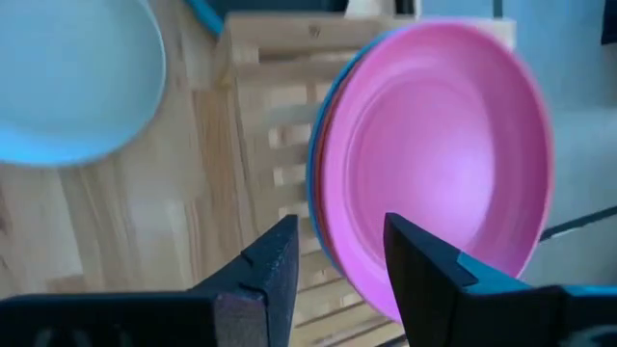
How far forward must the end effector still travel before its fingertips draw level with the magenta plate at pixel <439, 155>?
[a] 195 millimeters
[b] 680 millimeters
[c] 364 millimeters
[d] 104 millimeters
d

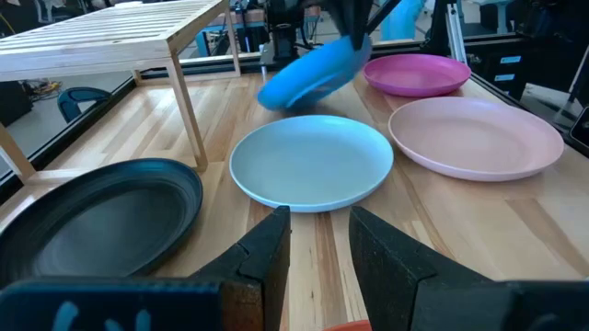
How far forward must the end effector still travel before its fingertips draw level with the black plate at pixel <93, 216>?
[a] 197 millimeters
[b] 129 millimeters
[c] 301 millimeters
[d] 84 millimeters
a

